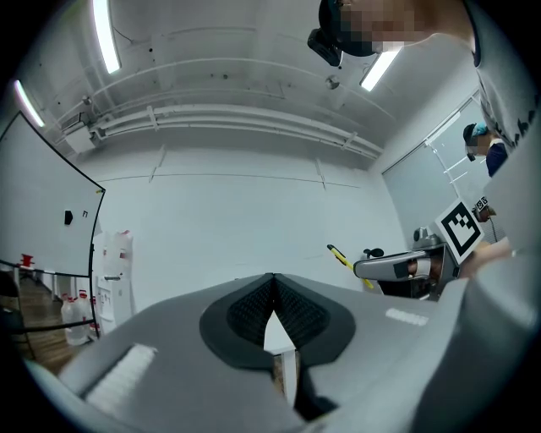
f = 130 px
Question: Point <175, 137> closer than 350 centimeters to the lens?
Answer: yes

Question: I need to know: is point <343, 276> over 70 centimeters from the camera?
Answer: yes

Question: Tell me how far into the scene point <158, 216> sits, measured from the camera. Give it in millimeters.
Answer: approx. 1151 millimeters

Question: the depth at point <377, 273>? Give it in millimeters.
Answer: approx. 137 millimeters

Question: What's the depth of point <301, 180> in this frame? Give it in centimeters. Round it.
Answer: approx. 176 centimeters

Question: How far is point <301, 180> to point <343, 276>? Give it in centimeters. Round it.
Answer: approx. 142 centimeters

